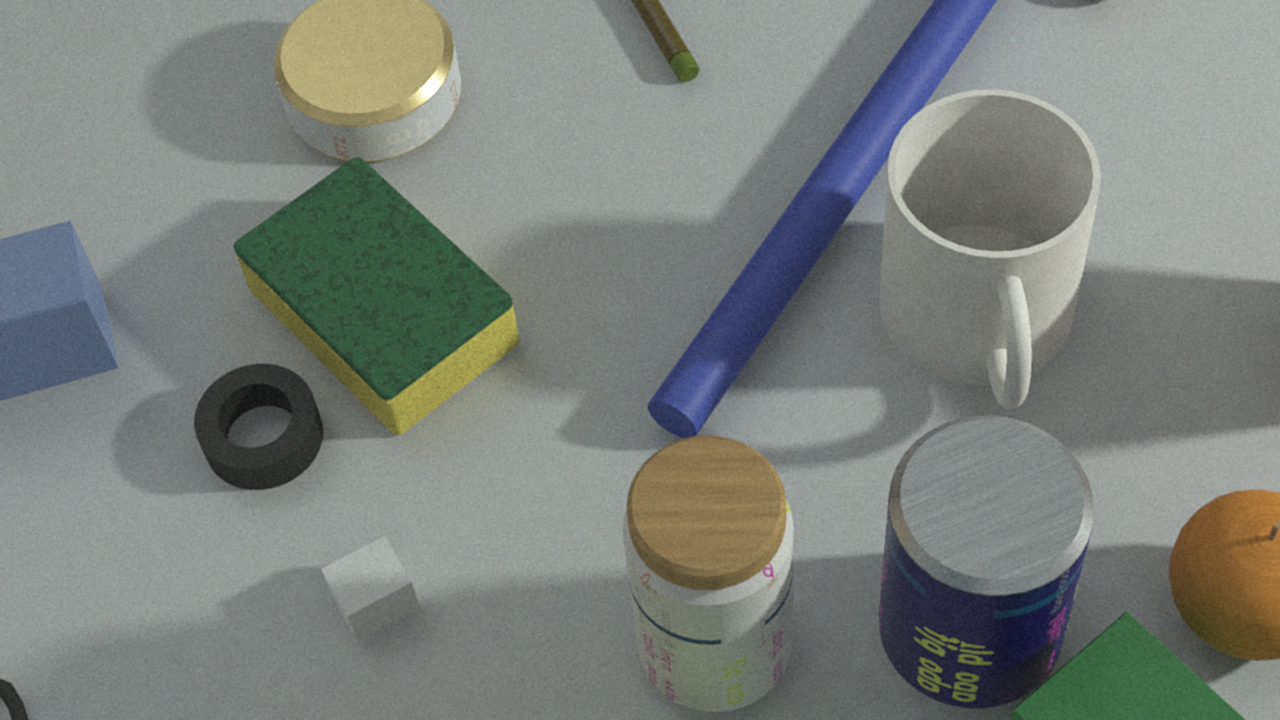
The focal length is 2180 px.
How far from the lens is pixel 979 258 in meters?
0.863

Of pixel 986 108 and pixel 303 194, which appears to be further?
pixel 303 194

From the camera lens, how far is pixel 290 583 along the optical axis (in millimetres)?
909

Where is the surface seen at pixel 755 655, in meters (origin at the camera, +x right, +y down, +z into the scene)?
(0.044, 0.112, 0.827)

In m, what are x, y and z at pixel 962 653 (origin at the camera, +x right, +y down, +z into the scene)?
(0.121, 0.110, 0.816)

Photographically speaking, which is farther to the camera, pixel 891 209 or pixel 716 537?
pixel 891 209

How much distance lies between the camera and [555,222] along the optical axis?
100.1cm

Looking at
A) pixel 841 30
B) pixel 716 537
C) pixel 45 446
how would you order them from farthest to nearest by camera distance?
1. pixel 841 30
2. pixel 45 446
3. pixel 716 537

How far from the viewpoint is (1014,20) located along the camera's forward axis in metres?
1.050

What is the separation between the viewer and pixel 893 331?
0.949 meters

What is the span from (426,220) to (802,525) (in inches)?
8.45

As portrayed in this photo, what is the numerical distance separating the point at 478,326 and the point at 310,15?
20.0cm

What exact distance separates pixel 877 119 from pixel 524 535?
25.3 centimetres

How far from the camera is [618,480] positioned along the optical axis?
0.927m

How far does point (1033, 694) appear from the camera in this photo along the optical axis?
80.0cm

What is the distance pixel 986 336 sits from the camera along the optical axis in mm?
909

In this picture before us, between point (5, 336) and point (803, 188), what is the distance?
0.354m
